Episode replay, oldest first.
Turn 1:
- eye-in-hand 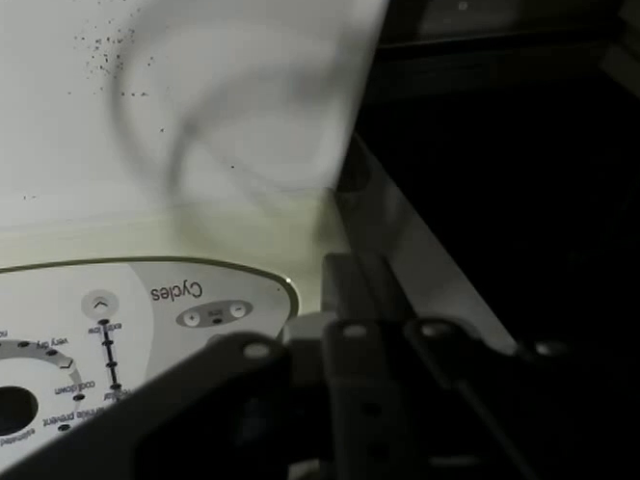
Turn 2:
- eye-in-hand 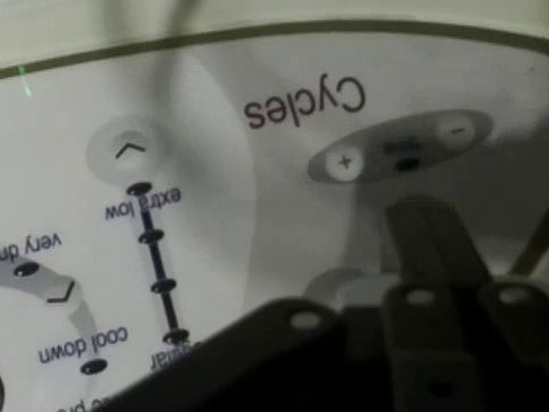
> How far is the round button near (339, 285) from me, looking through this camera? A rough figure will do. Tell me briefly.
Its depth is about 209 mm.
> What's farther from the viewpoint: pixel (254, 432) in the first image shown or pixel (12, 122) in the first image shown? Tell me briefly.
It would be pixel (12, 122) in the first image shown.
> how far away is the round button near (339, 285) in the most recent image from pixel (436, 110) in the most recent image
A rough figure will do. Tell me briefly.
53 mm or so.
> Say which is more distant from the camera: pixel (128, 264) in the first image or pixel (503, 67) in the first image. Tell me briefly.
Pixel (503, 67) in the first image is further away.
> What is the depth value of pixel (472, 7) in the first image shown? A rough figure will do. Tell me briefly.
Depth: 1514 mm.
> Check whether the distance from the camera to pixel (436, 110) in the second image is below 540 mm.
Yes.
